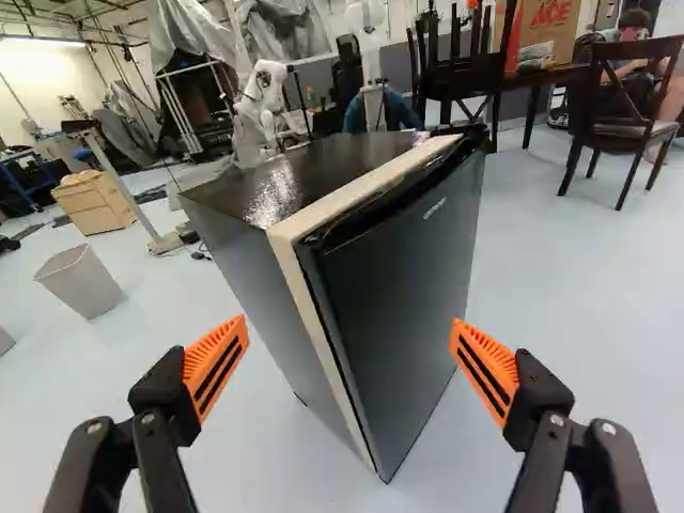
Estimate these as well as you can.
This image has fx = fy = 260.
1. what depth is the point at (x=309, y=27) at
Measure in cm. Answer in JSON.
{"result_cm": 328.9}
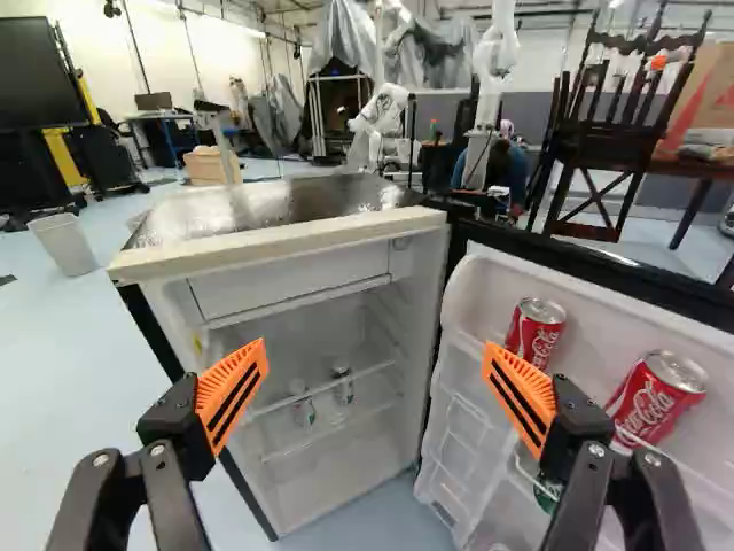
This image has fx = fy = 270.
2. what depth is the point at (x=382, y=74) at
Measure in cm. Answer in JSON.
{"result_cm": 293.3}
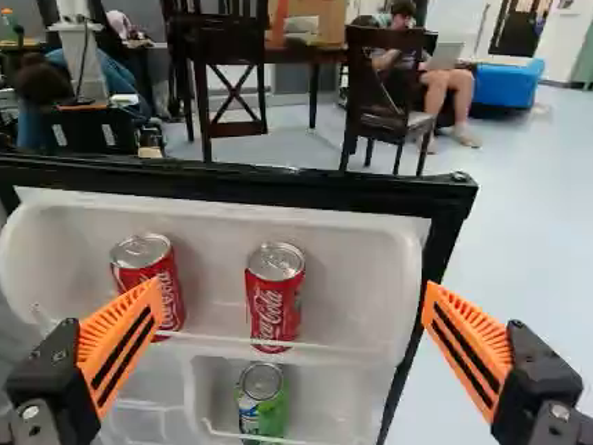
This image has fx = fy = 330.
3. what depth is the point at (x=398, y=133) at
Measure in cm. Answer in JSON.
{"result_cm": 173.5}
